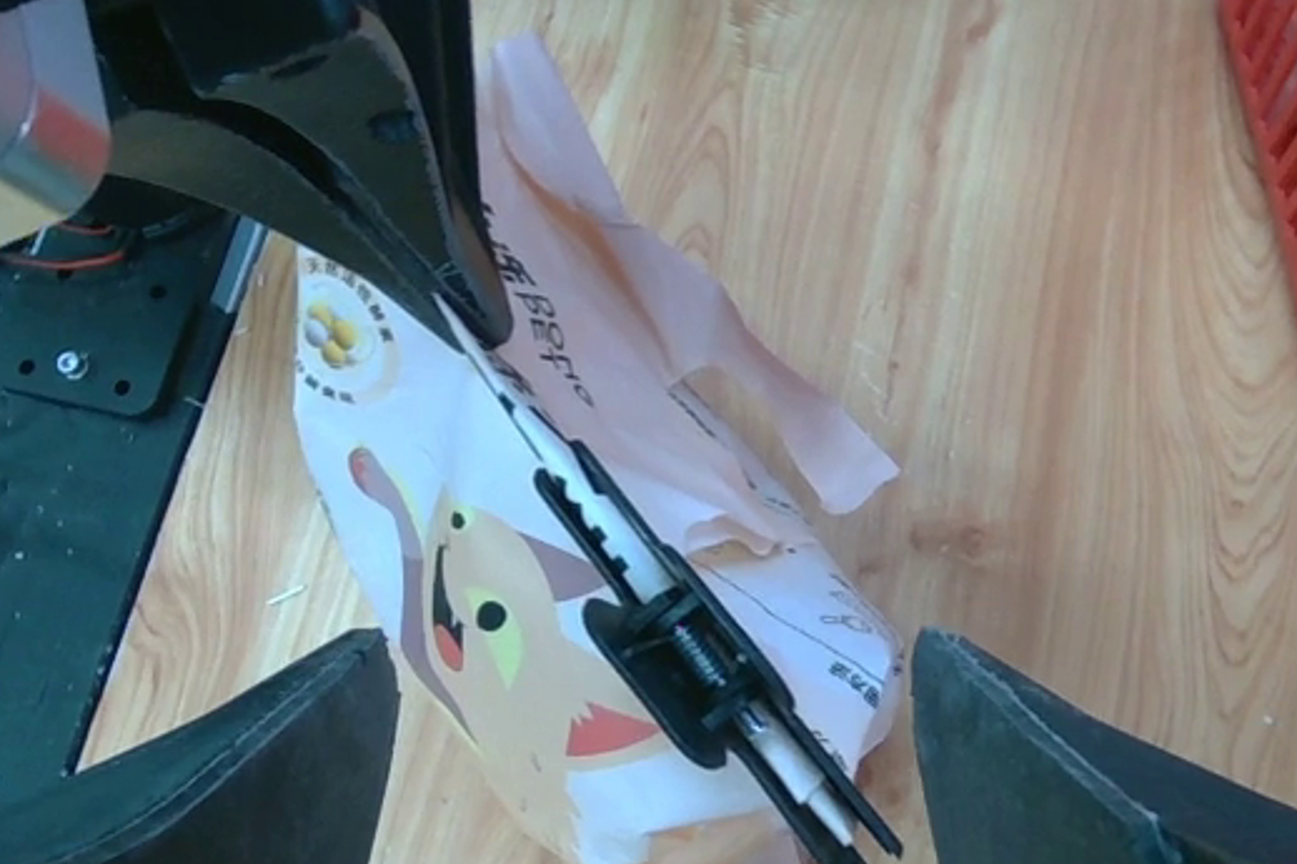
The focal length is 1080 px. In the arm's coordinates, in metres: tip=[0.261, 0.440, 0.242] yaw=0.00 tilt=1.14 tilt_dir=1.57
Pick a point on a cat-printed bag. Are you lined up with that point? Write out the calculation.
Cat-printed bag: at (474, 572)
Where the gripper would land if it went straight down: (634, 723)
Offset right in the image: about -0.039 m
Offset up in the image: about 0.038 m
Image right, in the arm's axes = (cos(yaw), sin(yaw)) = (cos(0.00), sin(0.00)) = (1.000, 0.000)
Image up, in the arm's axes = (-sin(yaw), cos(yaw)) = (0.000, 1.000)
Move = offset right * image right + offset up * image up = -0.039 * (1.000, 0.000) + 0.038 * (0.000, 1.000) = (-0.039, 0.038) m
Goal = tip + move = (0.261, 0.440) + (-0.039, 0.038) = (0.222, 0.478) m
Distance to move = sqrt((-0.039)^2 + 0.038^2) = 0.054 m
Lined up (within 0.02 m)? 0.054 >= 0.02, so no
